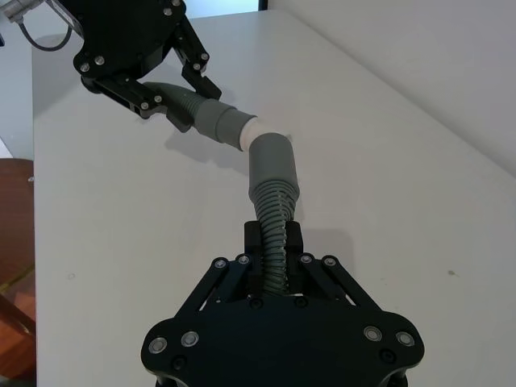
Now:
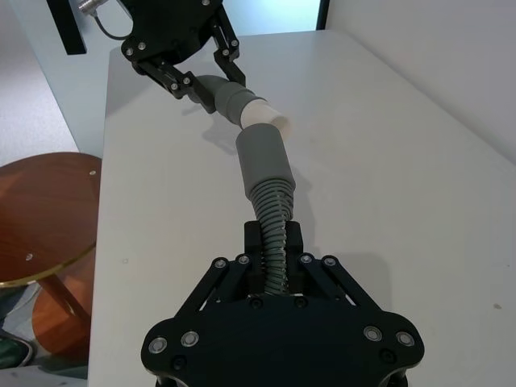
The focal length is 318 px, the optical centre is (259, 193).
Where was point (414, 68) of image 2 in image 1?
[358, 46]
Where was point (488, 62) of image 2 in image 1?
[427, 37]
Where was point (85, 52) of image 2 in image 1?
[1, 43]
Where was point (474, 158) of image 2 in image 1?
[421, 132]
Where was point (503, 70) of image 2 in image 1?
[440, 44]
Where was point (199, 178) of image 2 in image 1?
[147, 177]
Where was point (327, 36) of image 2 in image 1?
[272, 18]
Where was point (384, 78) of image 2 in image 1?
[330, 58]
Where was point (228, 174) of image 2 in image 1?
[178, 170]
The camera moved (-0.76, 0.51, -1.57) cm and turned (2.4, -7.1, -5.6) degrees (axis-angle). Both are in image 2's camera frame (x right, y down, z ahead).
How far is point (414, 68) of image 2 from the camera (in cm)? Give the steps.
Same point in image 1: (358, 46)
Lens distortion: small
With the camera's turn undone = (358, 46) rotated by (-2.4, 7.1, 5.6) degrees = (415, 67)
Disparity in x = 415 - 414 = 1 px, too small to triangulate
Estimated depth ≈ 57.7 cm
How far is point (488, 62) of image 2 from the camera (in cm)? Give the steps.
Same point in image 1: (427, 37)
Lens distortion: small
With the camera's turn undone = (427, 37) rotated by (-2.4, 7.1, 5.6) degrees = (492, 61)
Disparity in x = 492 - 488 = 4 px, too small to triangulate
Estimated depth ≈ 44.2 cm
